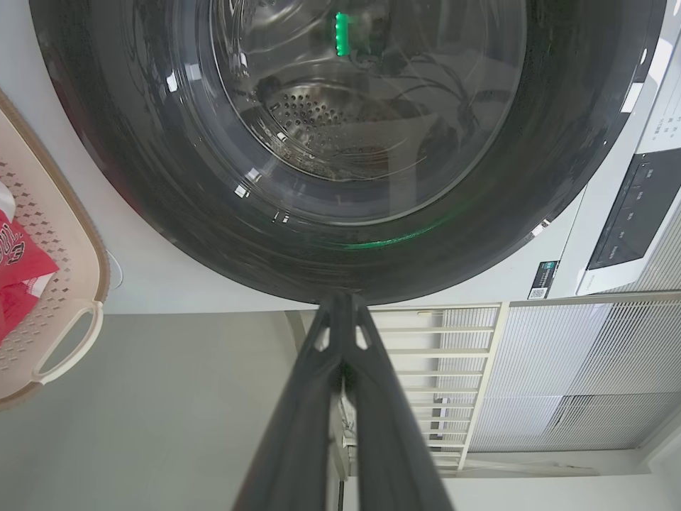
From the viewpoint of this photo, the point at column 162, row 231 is 15.6 inches away.
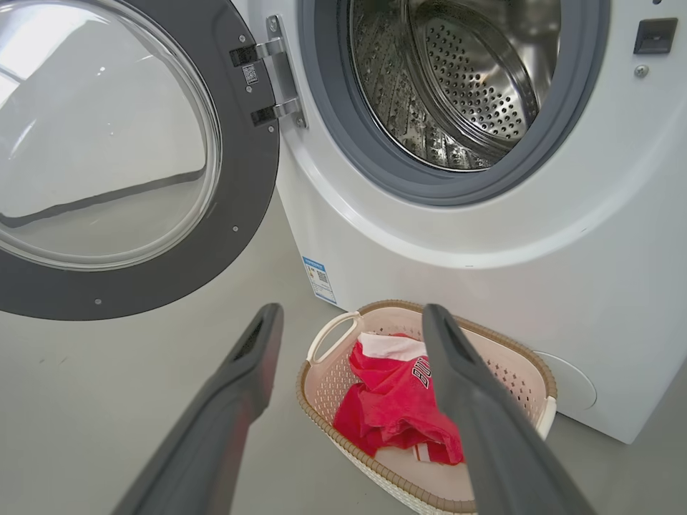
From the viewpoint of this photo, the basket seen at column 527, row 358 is 17.5 inches away.
